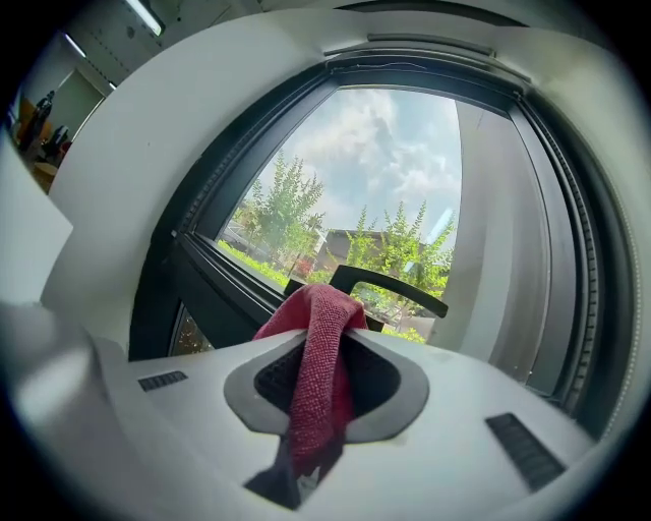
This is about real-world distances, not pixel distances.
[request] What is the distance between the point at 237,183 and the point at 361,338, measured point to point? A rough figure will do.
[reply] 0.40 m
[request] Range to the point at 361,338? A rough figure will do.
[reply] 0.08 m
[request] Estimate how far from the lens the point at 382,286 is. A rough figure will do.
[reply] 0.15 m
